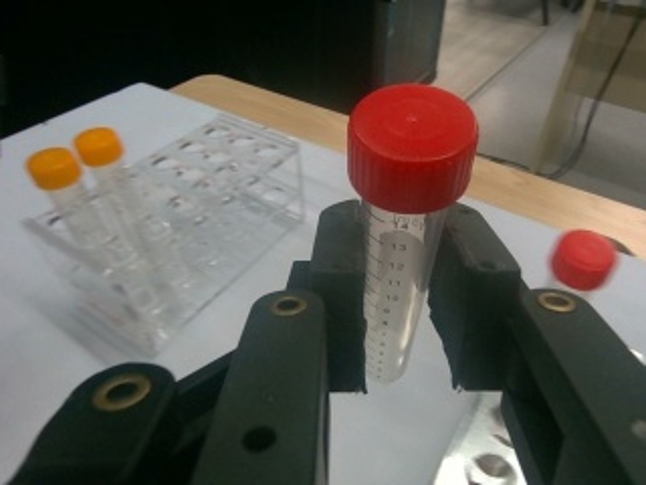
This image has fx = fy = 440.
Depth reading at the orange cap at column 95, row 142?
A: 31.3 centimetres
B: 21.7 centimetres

B

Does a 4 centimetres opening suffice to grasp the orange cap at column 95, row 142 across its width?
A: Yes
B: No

A

